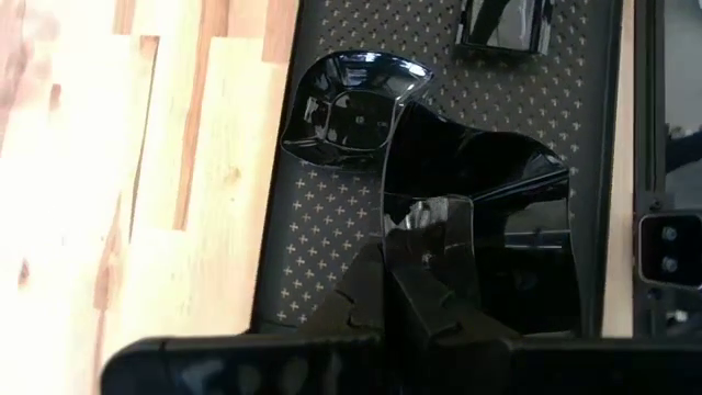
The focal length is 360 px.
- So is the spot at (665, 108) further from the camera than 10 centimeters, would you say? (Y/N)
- Y
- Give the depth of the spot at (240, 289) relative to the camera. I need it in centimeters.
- 25.9 centimeters
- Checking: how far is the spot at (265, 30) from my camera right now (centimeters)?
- 27.9 centimeters
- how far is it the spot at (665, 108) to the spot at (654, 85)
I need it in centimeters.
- 1.8 centimeters
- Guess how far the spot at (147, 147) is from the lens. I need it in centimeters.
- 27.7 centimeters
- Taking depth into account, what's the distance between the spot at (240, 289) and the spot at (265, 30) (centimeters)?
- 20.1 centimeters
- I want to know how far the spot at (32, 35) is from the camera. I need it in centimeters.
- 29.6 centimeters
